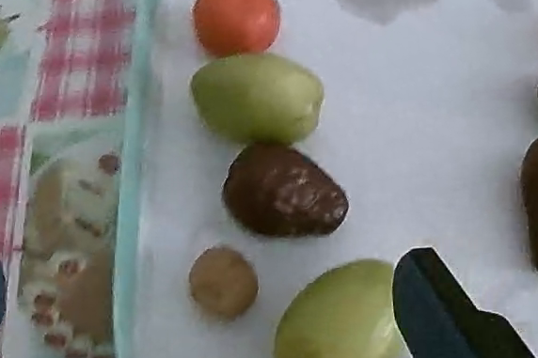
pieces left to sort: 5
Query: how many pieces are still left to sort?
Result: 5 pieces
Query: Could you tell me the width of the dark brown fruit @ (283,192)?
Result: 1.8 inches
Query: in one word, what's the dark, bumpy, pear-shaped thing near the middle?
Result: avocado
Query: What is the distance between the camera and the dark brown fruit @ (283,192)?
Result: 7.8 inches
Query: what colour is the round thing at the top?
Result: orange-red
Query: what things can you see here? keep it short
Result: several fruits, a white surface, a patterned cloth and a dark gripper finger
